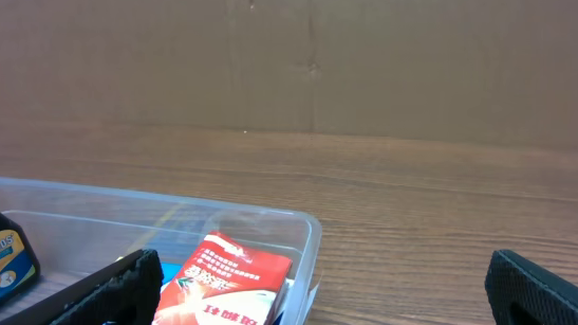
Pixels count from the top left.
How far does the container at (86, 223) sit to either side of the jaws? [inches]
Left by 8.5 inches

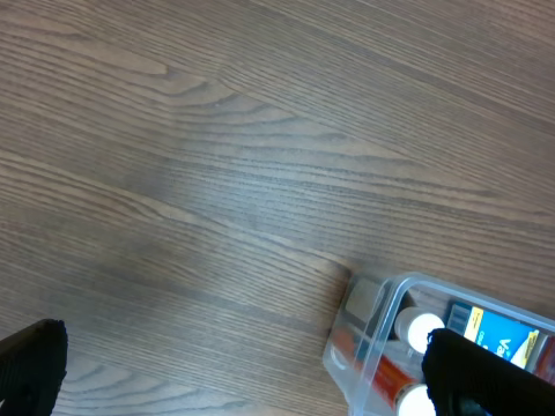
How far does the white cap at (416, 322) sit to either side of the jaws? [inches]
Right by 4.9 inches

